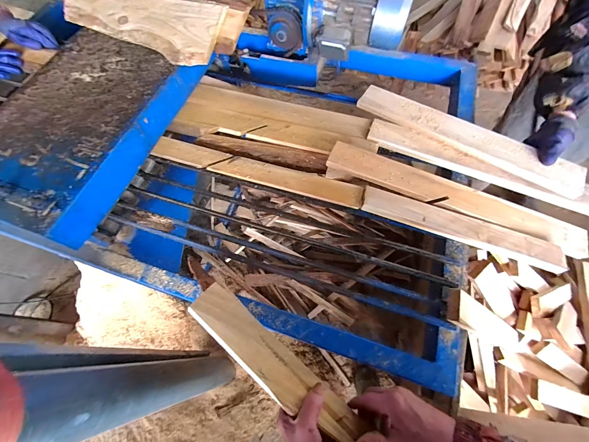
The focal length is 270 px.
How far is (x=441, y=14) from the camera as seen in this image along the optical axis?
5.543 ft

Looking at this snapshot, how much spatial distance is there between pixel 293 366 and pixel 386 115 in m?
0.600

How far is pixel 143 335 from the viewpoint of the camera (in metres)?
1.137

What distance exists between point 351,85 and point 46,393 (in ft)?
7.339

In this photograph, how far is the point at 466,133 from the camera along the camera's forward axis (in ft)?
2.065

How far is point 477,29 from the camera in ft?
4.911

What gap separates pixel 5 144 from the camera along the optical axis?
516 millimetres

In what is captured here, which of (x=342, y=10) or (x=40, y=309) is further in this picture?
(x=40, y=309)

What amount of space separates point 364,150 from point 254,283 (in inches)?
35.37

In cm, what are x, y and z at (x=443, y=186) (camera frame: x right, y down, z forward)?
(31.8, -7.4, 57.5)

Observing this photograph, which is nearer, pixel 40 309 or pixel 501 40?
pixel 40 309

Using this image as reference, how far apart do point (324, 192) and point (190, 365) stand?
56.9cm

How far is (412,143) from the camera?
643mm

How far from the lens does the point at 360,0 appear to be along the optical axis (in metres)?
0.663

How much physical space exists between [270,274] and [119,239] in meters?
0.736

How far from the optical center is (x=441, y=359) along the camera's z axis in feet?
1.530

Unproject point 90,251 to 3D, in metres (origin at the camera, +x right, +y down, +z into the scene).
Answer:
(-0.425, 0.063, 0.554)

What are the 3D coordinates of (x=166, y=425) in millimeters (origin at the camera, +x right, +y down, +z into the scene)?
(-537, 859, 1127)

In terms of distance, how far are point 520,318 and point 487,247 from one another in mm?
372

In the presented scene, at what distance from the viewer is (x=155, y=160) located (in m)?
0.669

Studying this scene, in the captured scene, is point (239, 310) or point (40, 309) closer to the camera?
point (239, 310)

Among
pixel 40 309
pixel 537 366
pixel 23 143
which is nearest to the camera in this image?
pixel 23 143

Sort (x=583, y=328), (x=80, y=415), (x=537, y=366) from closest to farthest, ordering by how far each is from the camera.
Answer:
1. (x=80, y=415)
2. (x=537, y=366)
3. (x=583, y=328)
